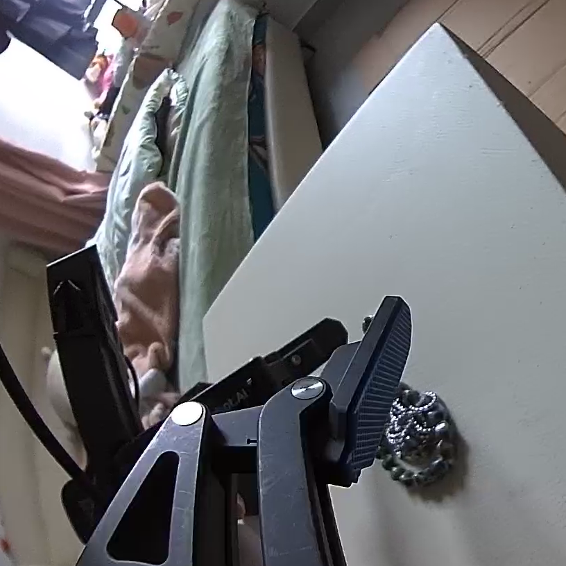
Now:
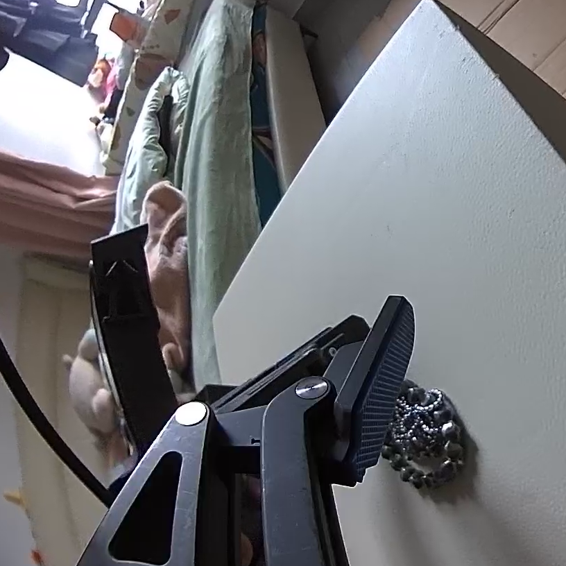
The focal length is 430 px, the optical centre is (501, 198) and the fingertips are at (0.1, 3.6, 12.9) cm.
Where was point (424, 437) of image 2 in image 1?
[417, 436]
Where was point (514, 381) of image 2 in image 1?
[506, 383]
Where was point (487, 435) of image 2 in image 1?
[479, 435]
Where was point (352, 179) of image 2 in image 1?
[356, 190]
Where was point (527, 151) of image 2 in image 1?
[528, 172]
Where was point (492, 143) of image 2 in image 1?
[495, 163]
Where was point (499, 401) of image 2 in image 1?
[491, 402]
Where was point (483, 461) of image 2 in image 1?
[474, 460]
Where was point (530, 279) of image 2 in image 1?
[528, 288]
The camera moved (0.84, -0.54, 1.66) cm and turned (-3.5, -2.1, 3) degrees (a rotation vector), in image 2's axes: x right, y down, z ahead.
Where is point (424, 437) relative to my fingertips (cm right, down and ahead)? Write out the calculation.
Match in image 1: (417, 436)
Lens distortion: large, but it has little effect on this depth
Corrected for the turn = (417, 436) rotated by (3.5, 2.1, -3) degrees = (447, 405)
Shift in y = 405 − 437 = -32 px
Pixels from centre = 405 − 198 = 207 px
Depth = (focal length × move down − pixels from centre × move ahead) ÷ shift = (430 × (-0.54) − 207 × 1.66) ÷ (-32) = (-232.2 − 343.62) ÷ (-32) = -575.82 ÷ (-32) = 18.0 cm
Right of the camera ≈ -3.7 cm
Down from the camera ≈ 11.4 cm
From the fingertips = (right, down, depth) − fingertips = (-3.7, 11.4, 18.0) − (0.1, 3.6, 12.9) = (-3.8, 7.8, 5.1) cm
Between the fingers? no
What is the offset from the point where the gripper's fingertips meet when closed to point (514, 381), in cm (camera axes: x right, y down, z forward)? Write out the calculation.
Match in image 1: (506, 383)
Lens distortion: large, but it has little effect on this depth
Corrected for the turn = (506, 383) rotated by (3.5, 2.1, -3) degrees = (530, 352)
Shift in y = 352 − 381 = -29 px
Pixels from centre = 352 − 198 = 154 px
Depth = (focal length × move down − pixels from centre × move ahead) ÷ shift = (430 × (-0.54) − 154 × 1.66) ÷ (-29) = (-232.2 − 255.64) ÷ (-29) = -487.84 ÷ (-29) = 16.8 cm
Right of the camera ≈ 0.5 cm
Down from the camera ≈ 7.7 cm
From the fingertips = (right, down, depth) − fingertips = (0.5, 7.7, 16.8) − (0.1, 3.6, 12.9) = (0.4, 4.1, 3.9) cm
Between the fingers? no
